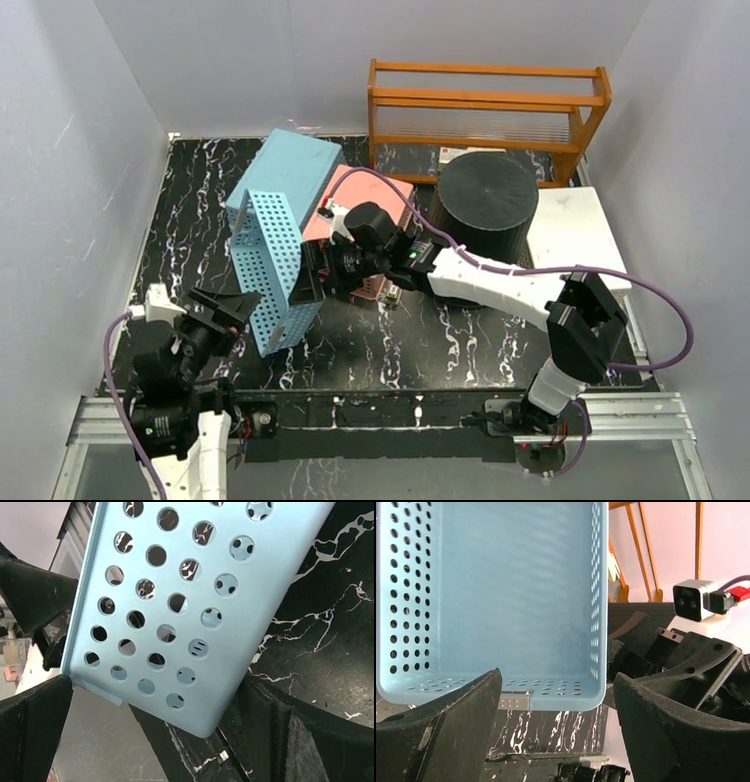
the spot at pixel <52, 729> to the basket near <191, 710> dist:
6 cm
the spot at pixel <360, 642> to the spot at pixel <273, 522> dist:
19 cm
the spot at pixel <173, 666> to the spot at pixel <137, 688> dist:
2 cm
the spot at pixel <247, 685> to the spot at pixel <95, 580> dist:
8 cm
